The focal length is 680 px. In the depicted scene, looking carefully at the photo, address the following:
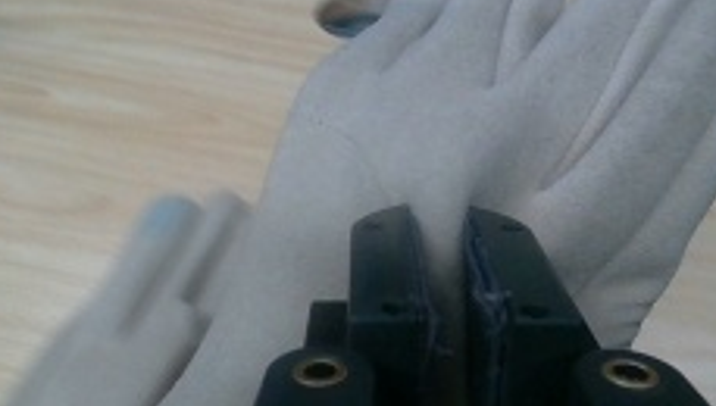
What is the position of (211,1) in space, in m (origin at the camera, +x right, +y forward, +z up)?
(-0.086, 0.408, 0.119)

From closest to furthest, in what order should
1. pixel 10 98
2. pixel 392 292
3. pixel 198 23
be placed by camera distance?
pixel 392 292, pixel 10 98, pixel 198 23

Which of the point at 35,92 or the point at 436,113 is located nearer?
the point at 436,113

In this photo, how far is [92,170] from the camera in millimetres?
321

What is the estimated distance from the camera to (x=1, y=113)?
0.35 metres

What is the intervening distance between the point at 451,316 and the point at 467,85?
5.1cm

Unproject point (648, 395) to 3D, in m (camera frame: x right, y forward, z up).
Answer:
(0.029, 0.066, -0.019)

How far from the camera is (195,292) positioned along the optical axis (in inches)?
10.14

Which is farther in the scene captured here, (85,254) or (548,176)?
(85,254)

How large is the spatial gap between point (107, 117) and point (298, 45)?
107 mm

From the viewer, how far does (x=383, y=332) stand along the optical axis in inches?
2.96

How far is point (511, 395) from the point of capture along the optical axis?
0.247ft

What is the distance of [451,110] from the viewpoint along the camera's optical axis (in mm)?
124

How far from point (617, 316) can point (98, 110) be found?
28.8 cm

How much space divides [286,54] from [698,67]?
279 millimetres

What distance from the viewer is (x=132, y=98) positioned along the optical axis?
354 mm

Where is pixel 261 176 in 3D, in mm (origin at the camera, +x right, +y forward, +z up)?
(-44, 313, 12)

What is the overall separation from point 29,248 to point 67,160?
0.169 ft

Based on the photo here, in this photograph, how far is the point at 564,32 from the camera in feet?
0.43

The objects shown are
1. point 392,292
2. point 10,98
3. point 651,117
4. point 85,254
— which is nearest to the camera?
point 392,292

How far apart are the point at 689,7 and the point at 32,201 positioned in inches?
11.11

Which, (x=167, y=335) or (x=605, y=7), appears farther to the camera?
(x=167, y=335)

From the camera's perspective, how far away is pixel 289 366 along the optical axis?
71 millimetres
